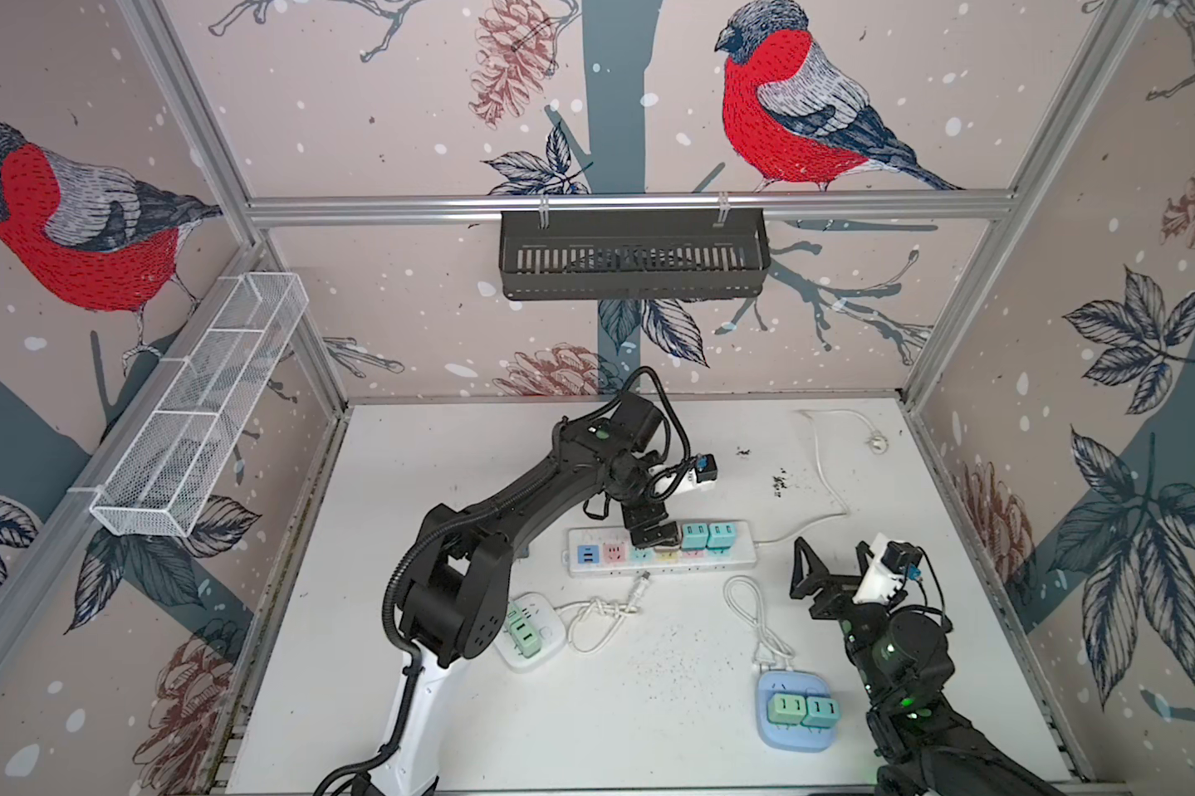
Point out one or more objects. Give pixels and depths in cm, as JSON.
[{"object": "white power strip cable", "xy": [812, 492], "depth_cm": 108.3}, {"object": "white wire mesh basket", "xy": [188, 421], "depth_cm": 77.8}]
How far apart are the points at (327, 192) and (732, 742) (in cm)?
101.3
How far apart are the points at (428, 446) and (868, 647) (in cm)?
83.4
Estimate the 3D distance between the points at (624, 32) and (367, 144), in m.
0.398
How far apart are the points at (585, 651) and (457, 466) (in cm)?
43.4
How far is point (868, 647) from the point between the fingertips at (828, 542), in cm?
15.9
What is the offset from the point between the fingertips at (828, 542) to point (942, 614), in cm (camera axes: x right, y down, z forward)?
5.7, 5.2, -16.9
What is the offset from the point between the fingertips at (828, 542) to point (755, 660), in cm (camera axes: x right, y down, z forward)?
-8.4, 18.2, 6.0
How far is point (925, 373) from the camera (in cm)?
120.0
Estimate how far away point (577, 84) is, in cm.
84.2
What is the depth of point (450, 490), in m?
1.098
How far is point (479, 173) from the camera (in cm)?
92.5
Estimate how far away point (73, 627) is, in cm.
66.1
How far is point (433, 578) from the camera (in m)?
0.571
